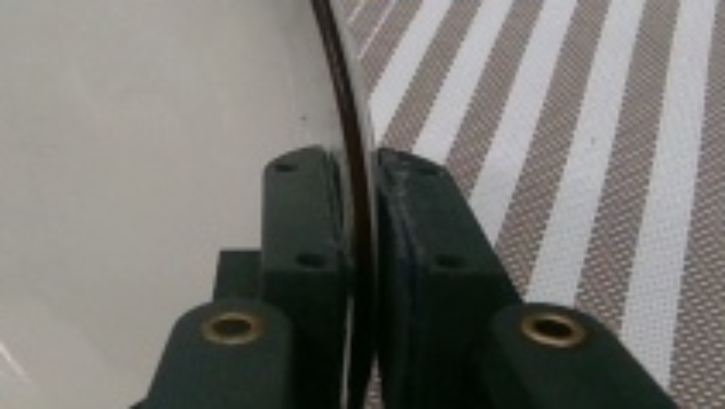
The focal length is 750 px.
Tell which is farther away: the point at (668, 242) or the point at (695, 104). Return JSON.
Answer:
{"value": "point at (695, 104)"}
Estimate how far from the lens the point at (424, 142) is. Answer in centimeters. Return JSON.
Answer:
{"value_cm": 23.5}
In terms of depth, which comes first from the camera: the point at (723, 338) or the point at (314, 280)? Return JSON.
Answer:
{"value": "point at (314, 280)"}
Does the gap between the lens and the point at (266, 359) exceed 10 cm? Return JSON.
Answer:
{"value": false}
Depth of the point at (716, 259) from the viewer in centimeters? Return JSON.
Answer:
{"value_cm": 19.0}
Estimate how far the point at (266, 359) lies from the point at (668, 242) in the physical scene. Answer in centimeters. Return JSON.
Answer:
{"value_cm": 15.5}
